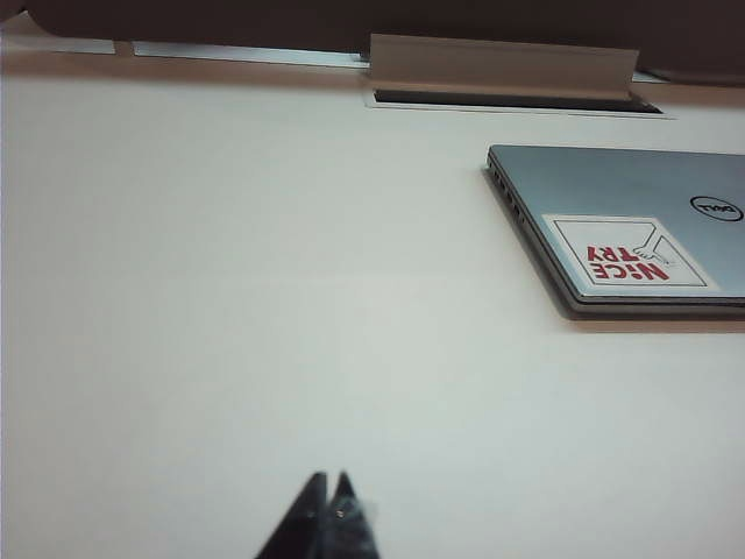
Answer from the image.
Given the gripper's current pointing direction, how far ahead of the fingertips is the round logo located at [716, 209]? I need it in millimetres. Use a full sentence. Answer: In the gripper's forward direction, the gap from the tips to the round logo located at [716, 209] measures 337 mm.
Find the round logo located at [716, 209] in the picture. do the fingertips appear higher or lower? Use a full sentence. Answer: In the picture, the fingertips appear lower than the round logo located at [716, 209].
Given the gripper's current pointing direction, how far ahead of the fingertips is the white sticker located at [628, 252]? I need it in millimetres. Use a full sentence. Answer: In the gripper's forward direction, the gap from the tips to the white sticker located at [628, 252] measures 262 mm.
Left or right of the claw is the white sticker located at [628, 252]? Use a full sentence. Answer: With respect to the fingers, the white sticker located at [628, 252] is located on the right.
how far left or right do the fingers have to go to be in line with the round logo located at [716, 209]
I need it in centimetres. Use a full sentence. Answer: Measured sideways from the fingers, the position of the round logo located at [716, 209] is 27.3 cm to the right.
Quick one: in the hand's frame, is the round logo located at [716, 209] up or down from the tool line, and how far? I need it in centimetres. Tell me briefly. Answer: It's 7.6 cm down.
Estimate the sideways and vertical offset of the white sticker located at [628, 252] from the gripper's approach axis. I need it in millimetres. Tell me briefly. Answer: It's 174 mm to the right and 78 mm down.
